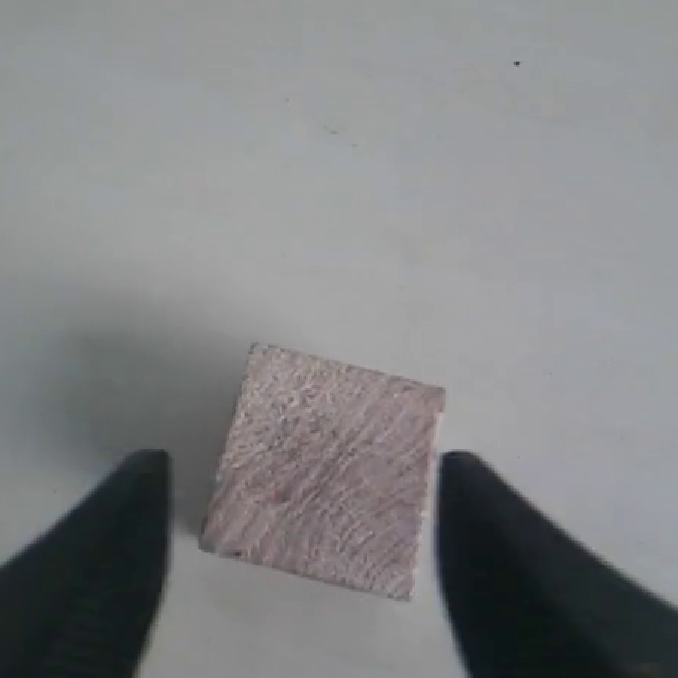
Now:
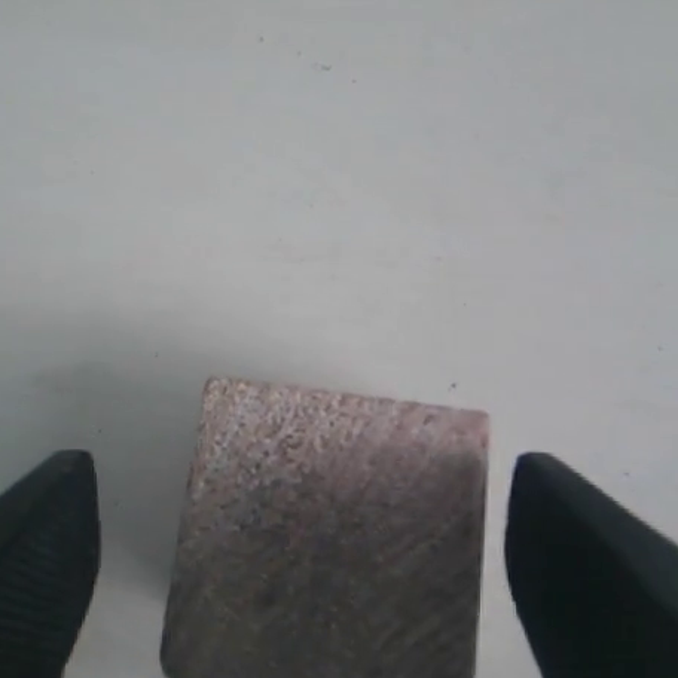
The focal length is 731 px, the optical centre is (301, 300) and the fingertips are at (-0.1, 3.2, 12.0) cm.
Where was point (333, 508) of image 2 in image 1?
[335, 441]
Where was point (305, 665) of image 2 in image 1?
[305, 543]
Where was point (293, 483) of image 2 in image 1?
[309, 422]
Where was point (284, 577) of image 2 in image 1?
[296, 483]
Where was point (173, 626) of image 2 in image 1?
[212, 511]
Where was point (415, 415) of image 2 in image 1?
[397, 385]
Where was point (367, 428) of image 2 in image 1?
[364, 390]
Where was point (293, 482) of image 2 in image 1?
[309, 421]
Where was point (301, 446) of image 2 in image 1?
[316, 397]
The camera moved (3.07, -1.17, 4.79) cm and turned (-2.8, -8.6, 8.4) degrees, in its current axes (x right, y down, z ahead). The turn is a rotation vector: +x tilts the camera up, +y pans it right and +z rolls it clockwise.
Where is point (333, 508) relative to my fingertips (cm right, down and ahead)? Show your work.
Same point in image 1: (335, 441)
Lens distortion: small
With the camera's turn undone = (335, 441) rotated by (2.8, 8.6, -8.4) degrees = (464, 392)
Shift in x = 464 - 333 = 131 px
Pixels from centre = 464 - 301 = 163 px
Depth = (focal length * move right - pixels from centre * move ahead) / shift = (731 * 3.07 - 163 * 4.79) / 131 = (2244.17 - 780.77) / 131 = 1463.4 / 131 = 11.2 cm
Right of the camera = (x - centre x) * depth / focal length = (333 - 301) * 11.2 / 731 = 0.5 cm
Down from the camera = (y - centre y) * depth / focal length = (508 - 300) * 11.2 / 731 = 3.2 cm
Offset = (right, down, depth) - fingertips = (0.5, 3.2, 11.2) - (-0.1, 3.2, 12.0) = (0.6, 0.0, -0.8) cm
Between the fingers? yes
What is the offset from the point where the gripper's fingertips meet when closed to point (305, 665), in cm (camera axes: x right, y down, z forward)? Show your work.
Same point in image 1: (305, 543)
Lens distortion: small
With the camera's turn undone = (305, 543) rotated by (2.8, 8.6, -8.4) degrees = (448, 496)
Shift in y = 496 - 665 = -169 px
Pixels from centre = 496 - 300 = 196 px
Depth = (focal length * move down - pixels from centre * move ahead) / shift = (731 * (-1.17) - 196 * 4.79) / (-169) = (-855.27 - 938.84) / (-169) = -1794.11 / (-169) = 10.6 cm
Right of the camera = (x - centre x) * depth / focal length = (305 - 301) * 10.6 / 731 = 0.1 cm
Down from the camera = (y - centre y) * depth / focal length = (665 - 300) * 10.6 / 731 = 5.3 cm
Offset = (right, down, depth) - fingertips = (0.1, 5.3, 10.6) - (-0.1, 3.2, 12.0) = (0.2, 2.1, -1.4) cm
Between the fingers? maybe
